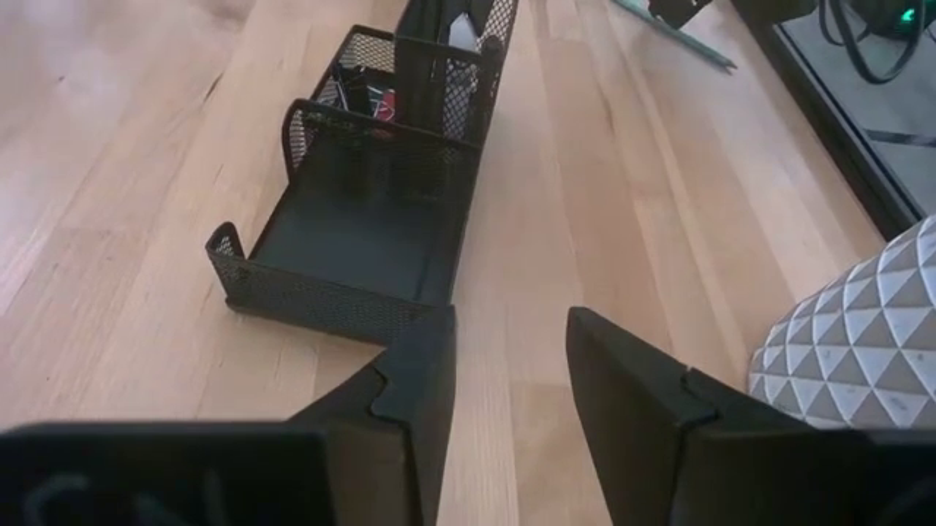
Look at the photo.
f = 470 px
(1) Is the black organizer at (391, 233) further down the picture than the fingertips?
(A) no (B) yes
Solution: A
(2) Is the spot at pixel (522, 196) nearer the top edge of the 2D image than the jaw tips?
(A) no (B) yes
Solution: B
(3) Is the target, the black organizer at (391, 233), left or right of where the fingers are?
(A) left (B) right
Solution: A
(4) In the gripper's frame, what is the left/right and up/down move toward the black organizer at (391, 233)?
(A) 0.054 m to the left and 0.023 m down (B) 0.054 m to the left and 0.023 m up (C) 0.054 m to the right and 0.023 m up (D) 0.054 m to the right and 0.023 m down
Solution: A
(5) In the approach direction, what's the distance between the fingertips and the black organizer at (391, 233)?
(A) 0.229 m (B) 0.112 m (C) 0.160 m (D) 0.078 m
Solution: C
